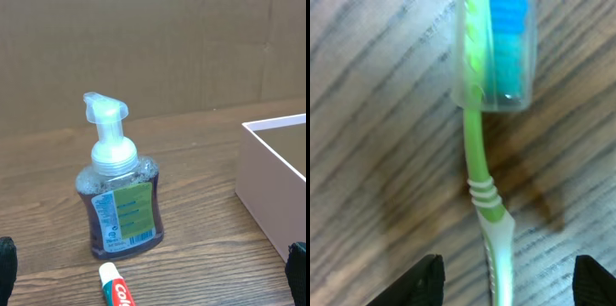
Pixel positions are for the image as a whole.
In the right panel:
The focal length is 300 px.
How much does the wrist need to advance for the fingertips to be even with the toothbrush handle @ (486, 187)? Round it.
About 2 centimeters

